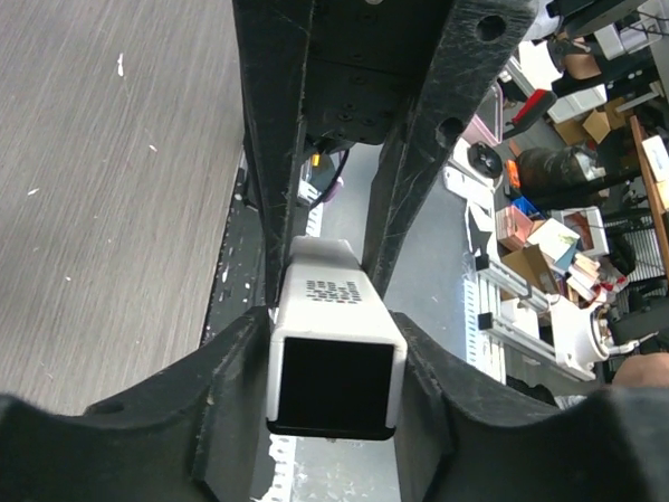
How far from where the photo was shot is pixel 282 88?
0.141 m

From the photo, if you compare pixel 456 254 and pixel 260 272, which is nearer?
pixel 260 272

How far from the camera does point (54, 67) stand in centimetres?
43.5

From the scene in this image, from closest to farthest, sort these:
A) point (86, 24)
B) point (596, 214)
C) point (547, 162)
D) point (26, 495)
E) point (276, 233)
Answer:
point (26, 495) < point (276, 233) < point (86, 24) < point (596, 214) < point (547, 162)

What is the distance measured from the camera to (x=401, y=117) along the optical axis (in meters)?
0.158

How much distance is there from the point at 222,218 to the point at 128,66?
0.591ft

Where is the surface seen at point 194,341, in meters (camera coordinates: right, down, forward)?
(-0.133, 0.086, 0.460)

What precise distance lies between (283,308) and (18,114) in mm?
402

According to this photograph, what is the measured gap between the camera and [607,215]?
297.7 centimetres

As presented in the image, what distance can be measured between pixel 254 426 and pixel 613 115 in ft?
16.339

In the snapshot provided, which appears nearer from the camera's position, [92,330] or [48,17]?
[92,330]

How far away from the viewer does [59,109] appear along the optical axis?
1.403 ft

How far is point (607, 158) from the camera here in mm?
3523

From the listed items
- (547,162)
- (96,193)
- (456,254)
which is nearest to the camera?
(96,193)

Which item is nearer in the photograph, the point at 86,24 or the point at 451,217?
the point at 86,24

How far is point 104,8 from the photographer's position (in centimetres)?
49.0

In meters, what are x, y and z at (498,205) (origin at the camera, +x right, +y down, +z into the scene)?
(1.056, -0.294, 3.107)

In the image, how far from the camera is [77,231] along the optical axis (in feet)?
1.344

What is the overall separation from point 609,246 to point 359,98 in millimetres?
3165

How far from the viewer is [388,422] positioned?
10.2 cm

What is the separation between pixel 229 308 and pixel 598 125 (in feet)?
14.963

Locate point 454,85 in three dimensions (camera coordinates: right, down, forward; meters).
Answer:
(0.034, -0.047, 0.139)

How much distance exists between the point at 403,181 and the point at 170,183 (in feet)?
1.260
